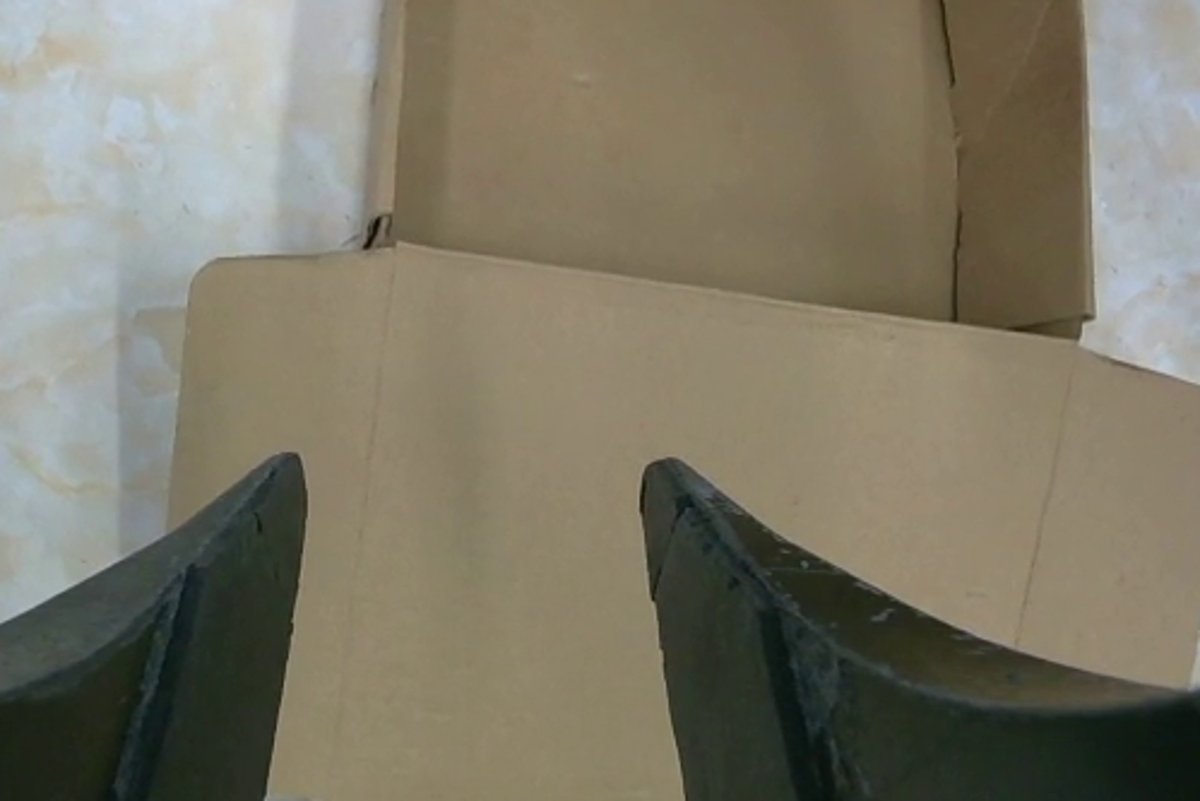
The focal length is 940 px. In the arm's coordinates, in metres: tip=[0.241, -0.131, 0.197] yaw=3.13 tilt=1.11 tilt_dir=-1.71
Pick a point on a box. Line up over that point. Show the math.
Box: pixel (732, 97)
Where the gripper would land: (375, 527)
Offset right in the picture ≈ 0.147 m
Offset up in the picture ≈ 0.181 m
Picture right, in the arm's axes = (cos(yaw), sin(yaw)) = (cos(3.13), sin(3.13)) = (-1.000, 0.012)
Picture up, in the arm's axes = (-sin(yaw), cos(yaw)) = (-0.012, -1.000)
Move = offset right × picture right + offset up × picture up = 0.147 × (-1.000, 0.012) + 0.181 × (-0.012, -1.000) = (-0.149, -0.179) m
Goal = tip + move = (0.241, -0.131) + (-0.149, -0.179) = (0.092, -0.310) m
Length of the move = √((-0.149)² + (-0.179)²) = 0.233 m
Lined up before the move (within 0.02 m)? 0.233 ≥ 0.02, so no
